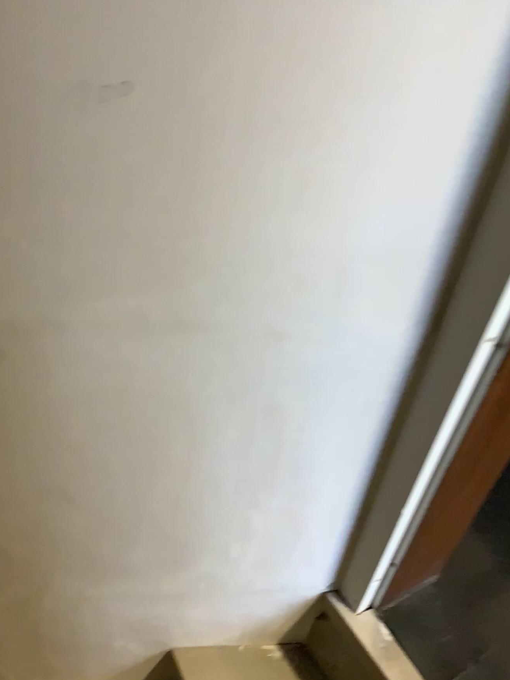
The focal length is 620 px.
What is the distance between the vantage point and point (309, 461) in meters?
0.70

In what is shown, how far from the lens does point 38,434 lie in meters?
0.63

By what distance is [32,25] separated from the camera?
0.38 m

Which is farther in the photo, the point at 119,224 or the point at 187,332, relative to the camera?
the point at 187,332

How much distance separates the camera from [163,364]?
586 millimetres

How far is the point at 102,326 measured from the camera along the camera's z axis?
1.80ft

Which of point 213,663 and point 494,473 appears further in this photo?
point 213,663

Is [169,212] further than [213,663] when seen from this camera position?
No

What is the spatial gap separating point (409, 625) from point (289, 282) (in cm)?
60

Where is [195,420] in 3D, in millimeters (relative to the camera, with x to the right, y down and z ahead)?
(-61, 82, 643)

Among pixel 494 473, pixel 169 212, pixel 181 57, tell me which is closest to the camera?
pixel 181 57

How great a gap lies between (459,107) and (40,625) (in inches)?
34.7

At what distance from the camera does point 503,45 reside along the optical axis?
1.32ft

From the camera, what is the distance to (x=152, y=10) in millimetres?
375

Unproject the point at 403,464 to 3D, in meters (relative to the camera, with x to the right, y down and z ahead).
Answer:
(0.16, 0.13, 0.68)

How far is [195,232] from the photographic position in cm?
49

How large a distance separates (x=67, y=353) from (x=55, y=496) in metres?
0.22

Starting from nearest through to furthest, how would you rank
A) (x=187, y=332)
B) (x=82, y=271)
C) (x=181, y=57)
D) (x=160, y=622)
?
(x=181, y=57), (x=82, y=271), (x=187, y=332), (x=160, y=622)

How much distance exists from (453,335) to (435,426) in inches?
4.5

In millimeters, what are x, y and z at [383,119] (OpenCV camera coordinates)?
(90, -154, 432)

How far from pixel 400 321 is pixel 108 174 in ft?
0.93

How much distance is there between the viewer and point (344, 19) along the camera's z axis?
38 centimetres

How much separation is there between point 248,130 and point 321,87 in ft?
0.19
